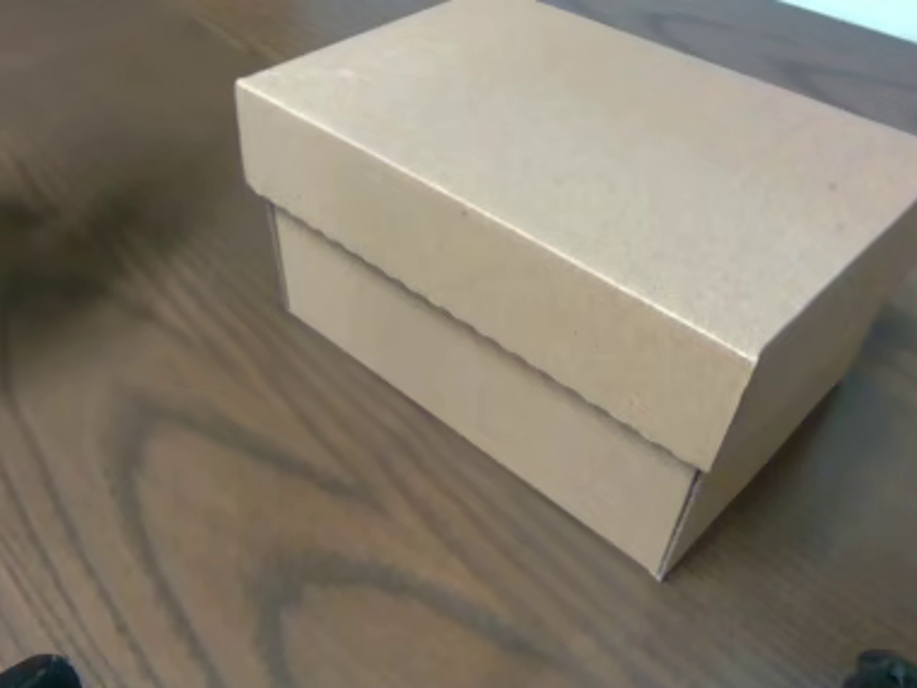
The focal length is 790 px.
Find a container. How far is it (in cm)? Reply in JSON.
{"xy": [580, 218], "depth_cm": 21.0}
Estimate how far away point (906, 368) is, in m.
0.32
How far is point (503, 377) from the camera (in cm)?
25.2
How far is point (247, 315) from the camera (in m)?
0.34
